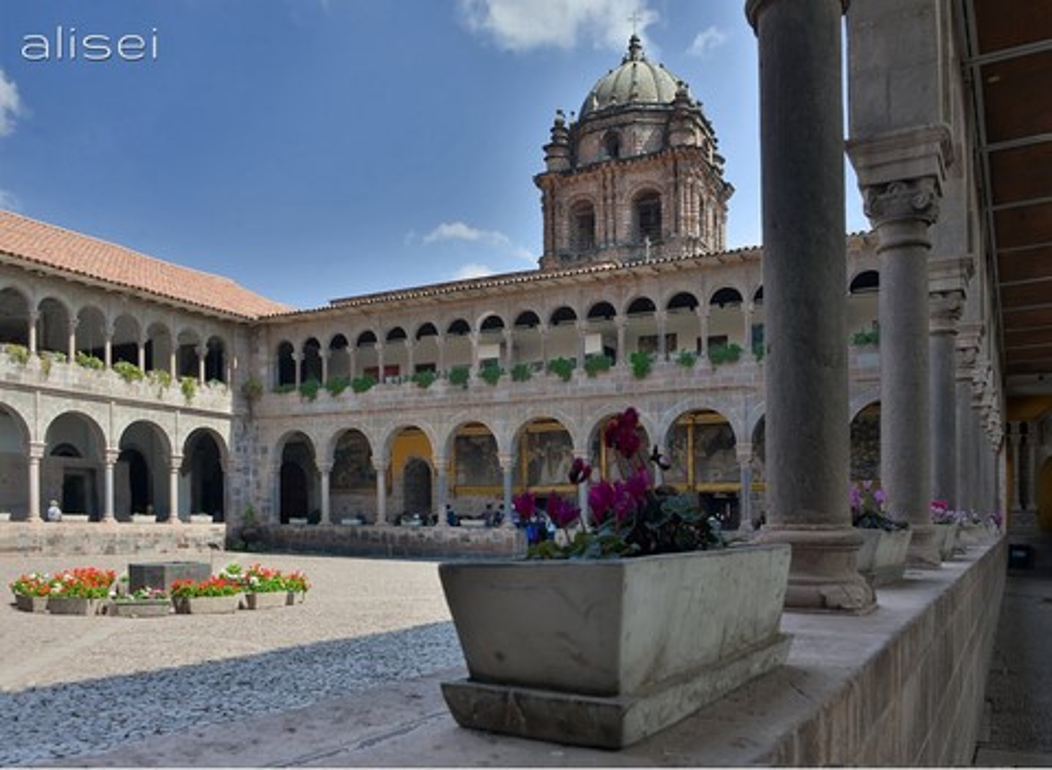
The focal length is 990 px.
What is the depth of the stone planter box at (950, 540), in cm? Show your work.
Opposite edges: (948, 524), (950, 560)
Real size ≈ 31.4 cm
Size in pixels = √((950 - 948)² + (560 - 524)²) = 36 px
Distance = focal length · real size / size in pixels = 990 · 31.4 / 36 = 863.5 cm
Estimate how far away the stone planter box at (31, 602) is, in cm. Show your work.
Opposite edges: (15, 603), (47, 605)
Real size ≈ 38.1 cm
Size in pixels = √((47 - 15)² + (605 - 603)²) = 32 px
Distance = focal length · real size / size in pixels = 990 · 38.1 / 32 = 1178.7 cm
